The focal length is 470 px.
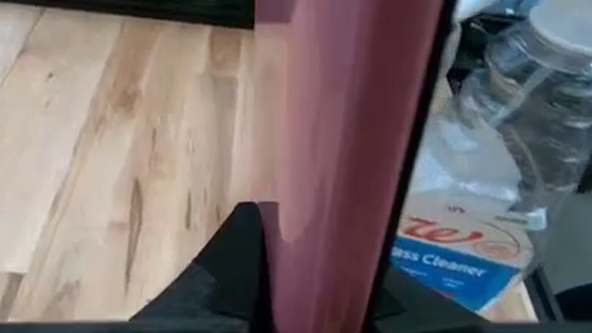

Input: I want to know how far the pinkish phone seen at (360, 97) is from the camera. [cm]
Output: Measured from the camera, the pinkish phone seen at (360, 97) is 4.9 centimetres away.
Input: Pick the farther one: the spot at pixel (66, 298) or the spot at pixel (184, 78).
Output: Given the spot at pixel (66, 298) and the spot at pixel (184, 78), the farther one from the lens is the spot at pixel (184, 78).
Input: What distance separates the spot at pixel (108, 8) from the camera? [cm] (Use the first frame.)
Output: The distance between the lens and the spot at pixel (108, 8) is 51.1 centimetres.
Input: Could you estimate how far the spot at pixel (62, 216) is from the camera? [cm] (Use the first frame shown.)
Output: The distance from the camera to the spot at pixel (62, 216) is 34.2 centimetres.
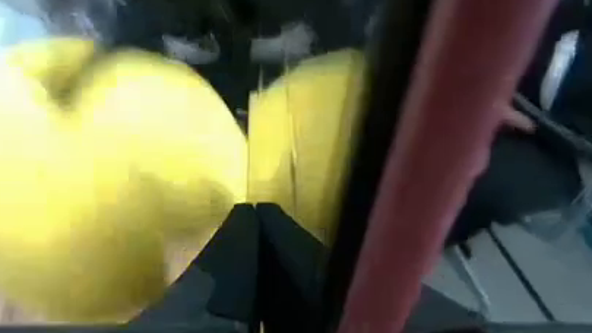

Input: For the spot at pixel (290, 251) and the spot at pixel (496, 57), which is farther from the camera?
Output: Out of the spot at pixel (290, 251) and the spot at pixel (496, 57), the one further from the camera is the spot at pixel (290, 251).
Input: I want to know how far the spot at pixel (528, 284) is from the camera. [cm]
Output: The spot at pixel (528, 284) appears at a camera distance of 225.5 centimetres.
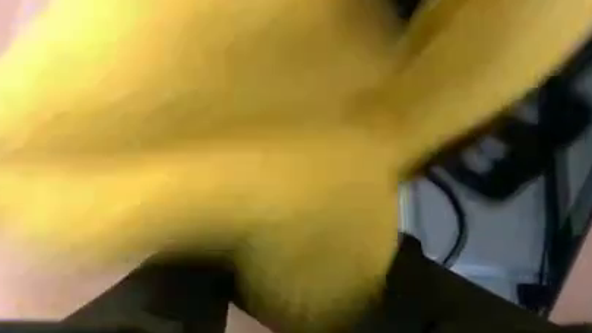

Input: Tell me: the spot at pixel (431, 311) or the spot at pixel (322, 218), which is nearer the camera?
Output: Of the two, the spot at pixel (431, 311) and the spot at pixel (322, 218), the one nearest the camera is the spot at pixel (431, 311).
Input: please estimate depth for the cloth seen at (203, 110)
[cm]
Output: The scene depth at the cloth seen at (203, 110) is 7.8 centimetres.
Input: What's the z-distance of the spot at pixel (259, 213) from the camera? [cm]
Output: The spot at pixel (259, 213) is at a depth of 8.2 centimetres.
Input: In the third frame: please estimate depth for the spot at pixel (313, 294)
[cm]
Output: The spot at pixel (313, 294) lies at roughly 9.1 centimetres from the camera.
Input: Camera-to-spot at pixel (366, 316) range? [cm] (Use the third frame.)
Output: The spot at pixel (366, 316) sits 8.1 centimetres from the camera.
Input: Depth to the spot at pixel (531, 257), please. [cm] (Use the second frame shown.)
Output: The depth of the spot at pixel (531, 257) is 242.1 centimetres.
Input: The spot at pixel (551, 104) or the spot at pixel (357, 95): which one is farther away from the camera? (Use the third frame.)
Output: Between the spot at pixel (551, 104) and the spot at pixel (357, 95), the greater distance from the camera belongs to the spot at pixel (551, 104).
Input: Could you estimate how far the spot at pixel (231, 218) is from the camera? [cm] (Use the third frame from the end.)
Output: The distance between the lens and the spot at pixel (231, 218) is 9.6 centimetres.
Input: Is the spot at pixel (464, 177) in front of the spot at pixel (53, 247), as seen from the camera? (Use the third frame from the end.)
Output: yes
